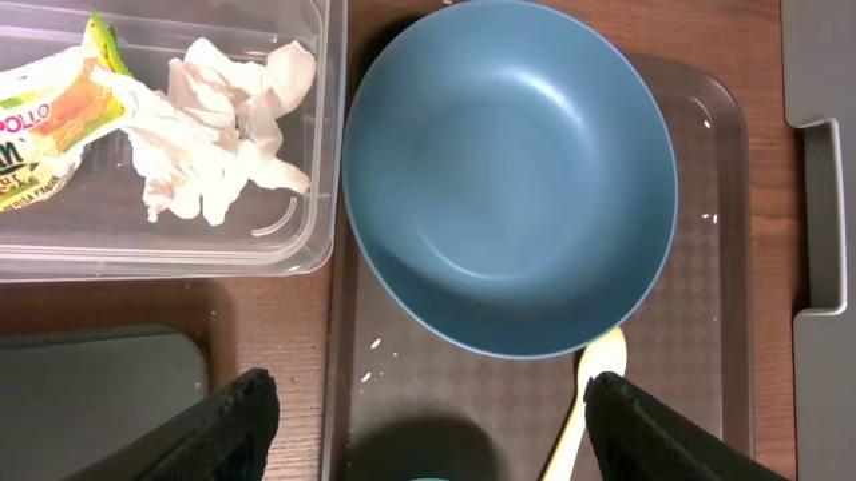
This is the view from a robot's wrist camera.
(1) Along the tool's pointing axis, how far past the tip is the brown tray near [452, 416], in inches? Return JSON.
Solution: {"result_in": 4.8}
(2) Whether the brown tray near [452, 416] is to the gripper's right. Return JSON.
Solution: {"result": true}
